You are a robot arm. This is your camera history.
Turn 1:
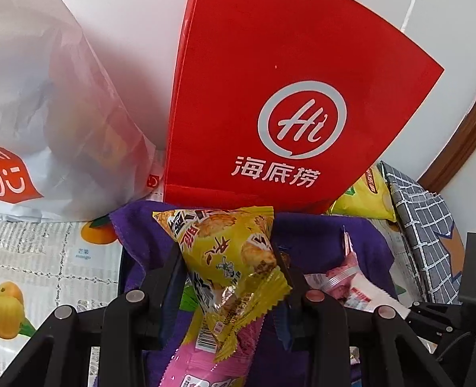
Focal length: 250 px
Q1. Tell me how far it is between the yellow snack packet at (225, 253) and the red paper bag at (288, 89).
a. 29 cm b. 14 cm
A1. b

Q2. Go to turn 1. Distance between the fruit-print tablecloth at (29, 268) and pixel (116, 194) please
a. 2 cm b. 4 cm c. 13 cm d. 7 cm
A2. c

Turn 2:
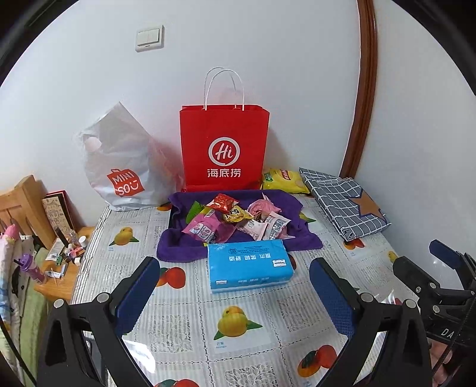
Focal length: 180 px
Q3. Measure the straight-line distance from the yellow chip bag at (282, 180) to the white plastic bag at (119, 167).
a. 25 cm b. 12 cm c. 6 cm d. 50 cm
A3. d

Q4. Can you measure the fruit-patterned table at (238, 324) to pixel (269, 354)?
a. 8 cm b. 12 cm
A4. a

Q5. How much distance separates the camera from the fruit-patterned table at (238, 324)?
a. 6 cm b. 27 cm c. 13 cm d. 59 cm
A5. b

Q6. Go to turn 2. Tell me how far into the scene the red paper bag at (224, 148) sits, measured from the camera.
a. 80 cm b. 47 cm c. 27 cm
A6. b

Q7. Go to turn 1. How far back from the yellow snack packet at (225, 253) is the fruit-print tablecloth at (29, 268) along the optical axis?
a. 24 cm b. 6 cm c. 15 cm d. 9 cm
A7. d

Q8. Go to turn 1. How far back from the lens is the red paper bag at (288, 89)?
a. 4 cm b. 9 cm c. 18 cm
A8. c

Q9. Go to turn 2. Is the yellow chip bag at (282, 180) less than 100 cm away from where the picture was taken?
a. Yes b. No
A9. a

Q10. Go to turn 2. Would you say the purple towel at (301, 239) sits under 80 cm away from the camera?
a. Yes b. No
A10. a

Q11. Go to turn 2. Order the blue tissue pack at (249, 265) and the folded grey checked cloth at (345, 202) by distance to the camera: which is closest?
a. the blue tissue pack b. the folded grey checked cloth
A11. a

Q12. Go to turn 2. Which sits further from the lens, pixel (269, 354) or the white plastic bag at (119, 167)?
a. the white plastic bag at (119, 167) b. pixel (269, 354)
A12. a

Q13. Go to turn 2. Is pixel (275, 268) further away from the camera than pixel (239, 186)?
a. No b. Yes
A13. a

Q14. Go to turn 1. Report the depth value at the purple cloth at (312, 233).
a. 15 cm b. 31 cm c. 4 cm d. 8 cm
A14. b

